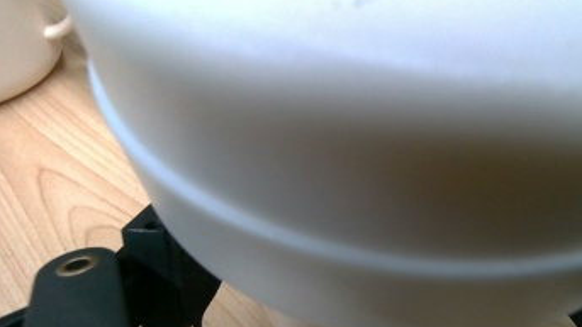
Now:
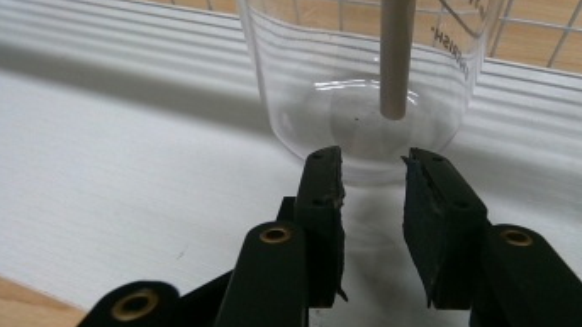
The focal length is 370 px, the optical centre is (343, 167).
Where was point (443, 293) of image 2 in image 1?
on the gripper
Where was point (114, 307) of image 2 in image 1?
on the gripper
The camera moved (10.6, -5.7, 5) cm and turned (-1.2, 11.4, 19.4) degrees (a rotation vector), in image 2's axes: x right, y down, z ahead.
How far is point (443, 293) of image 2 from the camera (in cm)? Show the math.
In image 1: it moves with the camera, so can't triangulate
Depth by eye ≈ 7.6 cm
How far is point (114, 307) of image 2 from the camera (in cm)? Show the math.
In image 1: it moves with the camera, so can't triangulate
Depth by eye ≈ 5.4 cm
